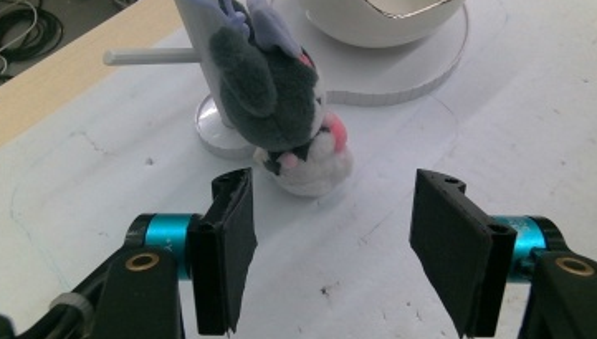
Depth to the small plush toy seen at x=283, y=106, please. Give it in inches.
6.9 in
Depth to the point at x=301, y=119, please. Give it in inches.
7.2 in
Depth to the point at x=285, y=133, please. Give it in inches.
7.3 in
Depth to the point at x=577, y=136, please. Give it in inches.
10.4 in
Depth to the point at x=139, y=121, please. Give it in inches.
10.9 in
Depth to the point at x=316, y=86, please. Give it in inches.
7.4 in
